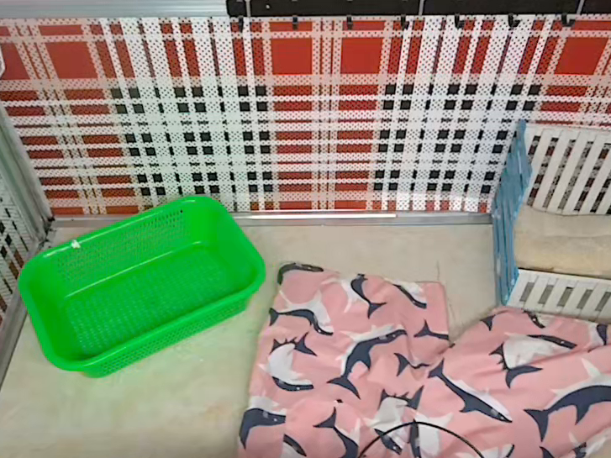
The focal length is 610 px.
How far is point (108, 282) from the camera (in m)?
1.129
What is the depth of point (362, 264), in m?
1.168
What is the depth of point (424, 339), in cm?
105.4
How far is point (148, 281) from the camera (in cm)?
113.6
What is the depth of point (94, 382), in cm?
99.7
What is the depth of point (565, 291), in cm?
102.8
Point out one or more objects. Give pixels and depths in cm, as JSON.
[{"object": "beige folded towel", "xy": [566, 244], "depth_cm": 110.0}, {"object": "green plastic basket", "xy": [115, 298], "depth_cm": 111.0}]
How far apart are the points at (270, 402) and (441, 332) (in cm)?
32.1
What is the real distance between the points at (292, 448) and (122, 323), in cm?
38.1
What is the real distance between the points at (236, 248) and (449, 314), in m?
0.395
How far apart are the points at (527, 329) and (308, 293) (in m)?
0.373
